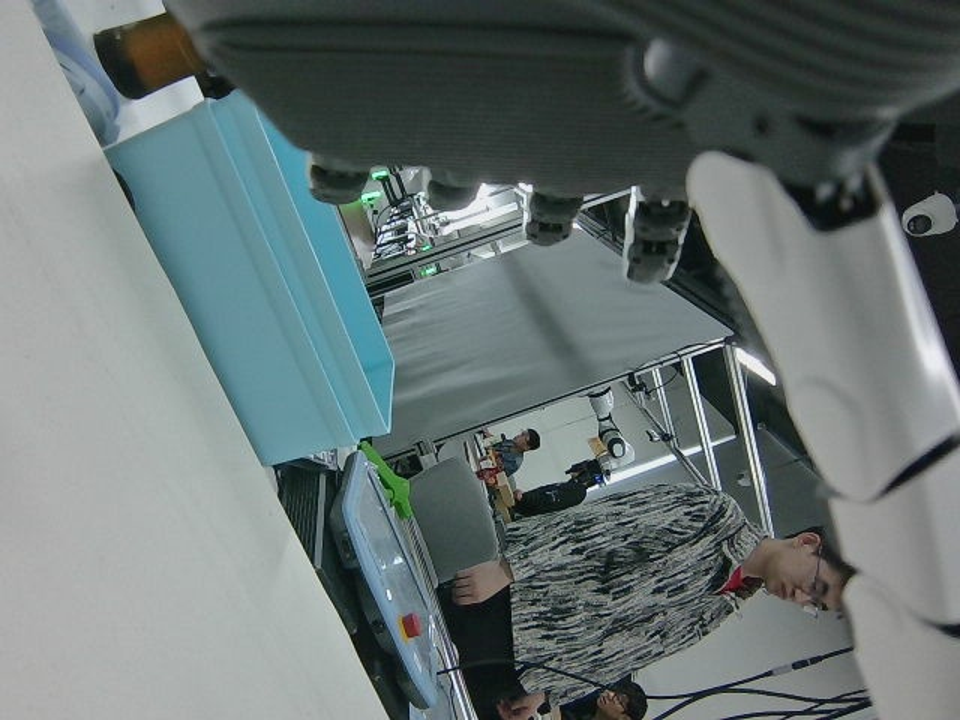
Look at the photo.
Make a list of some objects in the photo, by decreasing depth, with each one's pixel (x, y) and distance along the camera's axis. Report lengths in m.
- brown bottle: [141, 57], 0.615 m
- light blue plastic bin: [266, 275], 0.577 m

